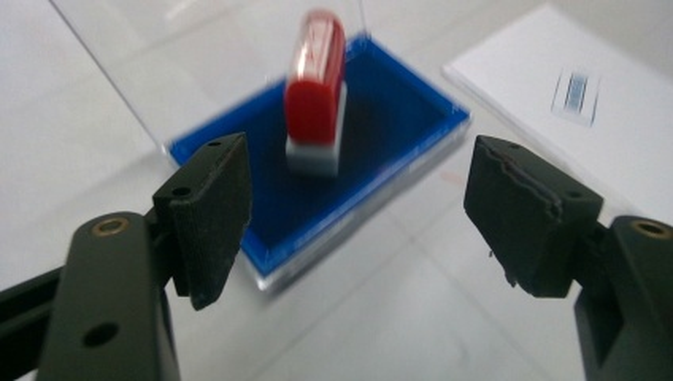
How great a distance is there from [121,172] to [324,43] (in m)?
0.125

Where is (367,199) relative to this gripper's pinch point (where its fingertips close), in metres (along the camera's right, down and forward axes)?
(0.009, 0.008, 0.050)

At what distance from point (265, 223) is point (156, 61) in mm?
143

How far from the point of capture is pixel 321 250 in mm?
160

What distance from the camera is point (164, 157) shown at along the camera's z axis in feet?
0.598

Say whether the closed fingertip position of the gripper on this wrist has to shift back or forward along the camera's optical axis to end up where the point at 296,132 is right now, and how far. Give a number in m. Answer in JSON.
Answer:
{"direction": "forward", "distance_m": 0.035}

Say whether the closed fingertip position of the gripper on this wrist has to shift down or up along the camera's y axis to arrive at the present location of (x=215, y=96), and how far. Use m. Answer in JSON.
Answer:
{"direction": "up", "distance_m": 0.051}

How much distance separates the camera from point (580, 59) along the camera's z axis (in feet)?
0.732

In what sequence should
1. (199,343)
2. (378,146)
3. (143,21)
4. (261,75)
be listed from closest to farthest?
(199,343)
(378,146)
(261,75)
(143,21)

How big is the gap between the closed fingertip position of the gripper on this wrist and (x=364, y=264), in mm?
63

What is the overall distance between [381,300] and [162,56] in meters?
0.199

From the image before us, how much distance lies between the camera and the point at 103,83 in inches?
8.11

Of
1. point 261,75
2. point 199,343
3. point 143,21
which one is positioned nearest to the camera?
point 199,343

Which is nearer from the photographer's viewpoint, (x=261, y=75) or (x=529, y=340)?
(x=529, y=340)

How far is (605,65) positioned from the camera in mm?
221

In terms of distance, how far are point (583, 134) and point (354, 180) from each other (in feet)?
0.452

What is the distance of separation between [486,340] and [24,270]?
0.203 m

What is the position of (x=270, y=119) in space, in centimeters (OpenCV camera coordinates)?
(-3.4, -3.7, 17.8)

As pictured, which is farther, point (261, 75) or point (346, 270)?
point (261, 75)

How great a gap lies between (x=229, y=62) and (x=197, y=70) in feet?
0.066

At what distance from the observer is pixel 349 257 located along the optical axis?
0.521ft

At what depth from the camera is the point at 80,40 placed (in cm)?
22.3

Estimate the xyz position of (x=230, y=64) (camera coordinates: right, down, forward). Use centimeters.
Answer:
(-6.7, -8.0, 21.7)

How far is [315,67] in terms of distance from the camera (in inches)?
4.92

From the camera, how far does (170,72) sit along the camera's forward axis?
21.2 cm

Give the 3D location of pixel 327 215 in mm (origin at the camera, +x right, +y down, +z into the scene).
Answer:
(-4, 11, 152)
